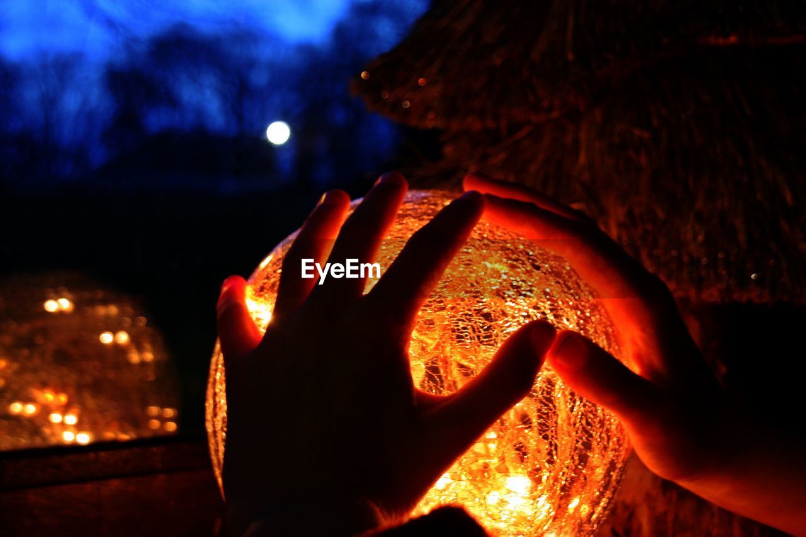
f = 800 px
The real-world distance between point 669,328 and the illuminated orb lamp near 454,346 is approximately five inches.
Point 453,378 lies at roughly fourteen inches from the camera.
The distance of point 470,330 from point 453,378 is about one inch.
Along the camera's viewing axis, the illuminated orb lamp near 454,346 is fourteen inches out.
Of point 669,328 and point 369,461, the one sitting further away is point 669,328.
